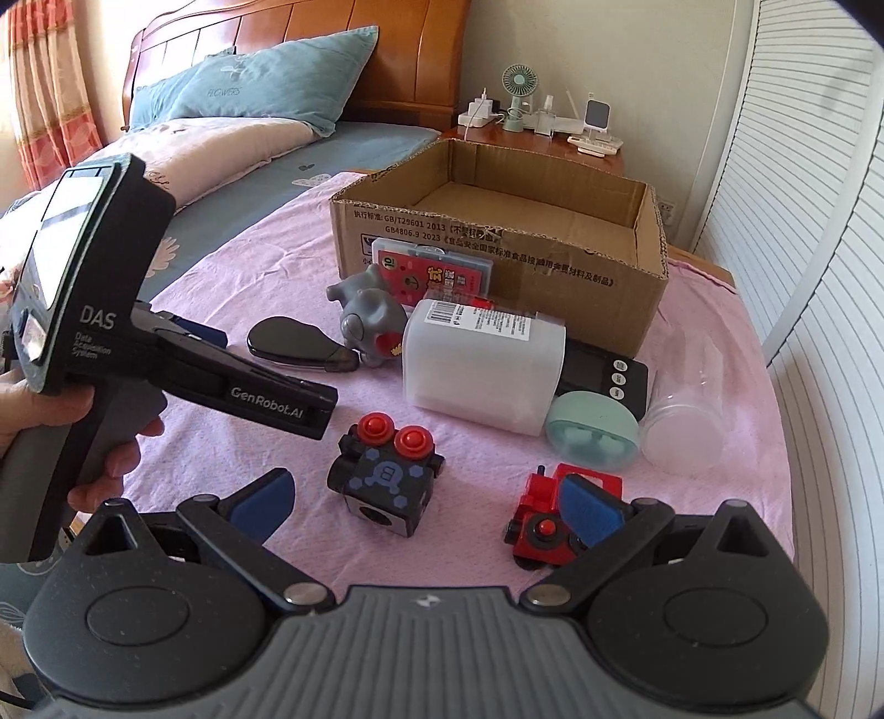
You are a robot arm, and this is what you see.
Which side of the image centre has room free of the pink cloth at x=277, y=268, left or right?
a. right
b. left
a
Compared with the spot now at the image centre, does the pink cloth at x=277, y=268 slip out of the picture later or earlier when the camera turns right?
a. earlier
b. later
a
